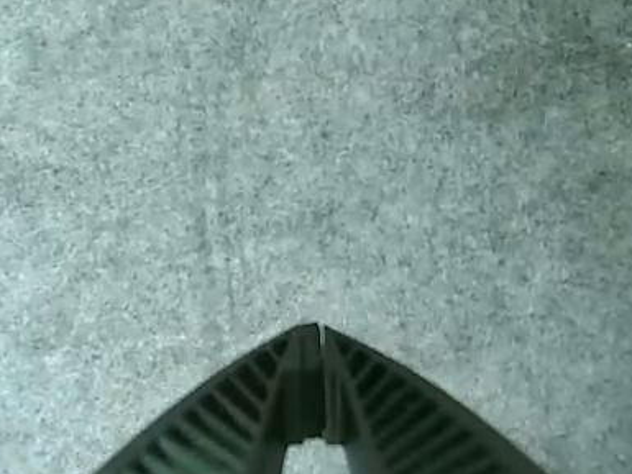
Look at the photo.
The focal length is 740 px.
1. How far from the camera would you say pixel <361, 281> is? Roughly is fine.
around 25 cm
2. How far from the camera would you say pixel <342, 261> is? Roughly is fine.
around 25 cm
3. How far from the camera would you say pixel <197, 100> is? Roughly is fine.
around 26 cm
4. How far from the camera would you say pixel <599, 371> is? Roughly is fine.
around 25 cm
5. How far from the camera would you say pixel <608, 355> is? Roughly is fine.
around 25 cm
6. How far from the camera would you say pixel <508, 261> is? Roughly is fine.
around 25 cm
